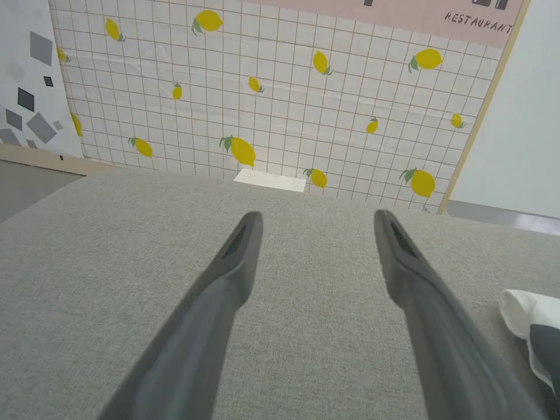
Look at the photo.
**Give the depth of the tiled wall @ x=284, y=87 relative to the camera. I need it in inches.**
32.6 inches

**Give the depth of the spot at pixel x=349, y=392 relative to the camera. I need it in inches.**
7.6 inches

**Give the depth of the spot at pixel x=143, y=50 relative to the camera. I need it in inches.**
33.3 inches

